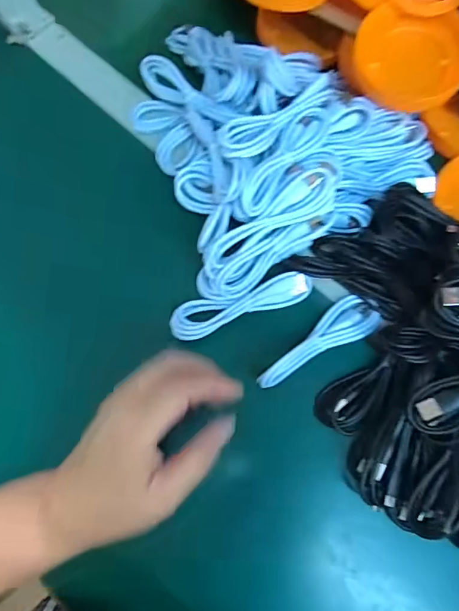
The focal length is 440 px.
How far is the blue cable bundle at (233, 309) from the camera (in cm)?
35.4
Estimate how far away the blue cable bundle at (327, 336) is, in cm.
34.3
